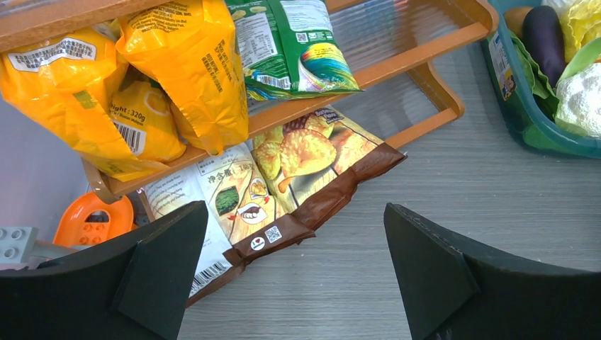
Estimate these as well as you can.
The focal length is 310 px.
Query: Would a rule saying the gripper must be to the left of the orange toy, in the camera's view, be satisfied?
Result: no
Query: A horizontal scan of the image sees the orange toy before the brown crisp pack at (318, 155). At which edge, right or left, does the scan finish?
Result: right
